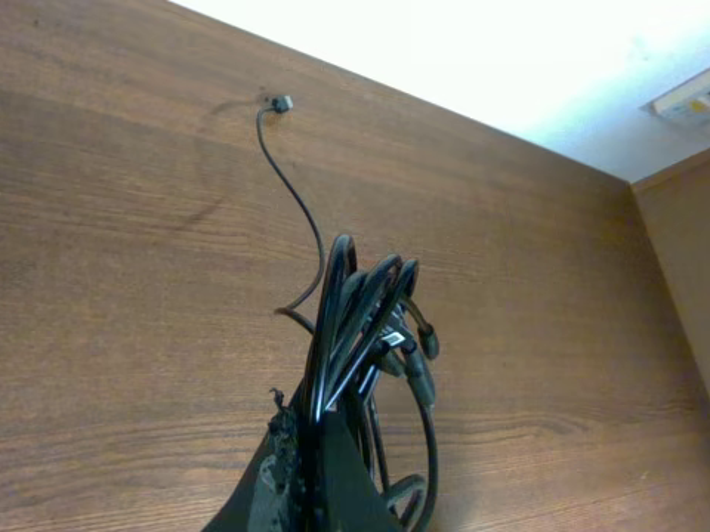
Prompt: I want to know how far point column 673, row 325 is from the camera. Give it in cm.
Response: 82.9

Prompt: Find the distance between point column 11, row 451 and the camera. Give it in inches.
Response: 10.1

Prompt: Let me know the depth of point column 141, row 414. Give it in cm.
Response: 30.3

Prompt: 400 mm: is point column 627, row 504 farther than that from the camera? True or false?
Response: True.

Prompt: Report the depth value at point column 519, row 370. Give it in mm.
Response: 550

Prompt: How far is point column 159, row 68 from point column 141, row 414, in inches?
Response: 11.5

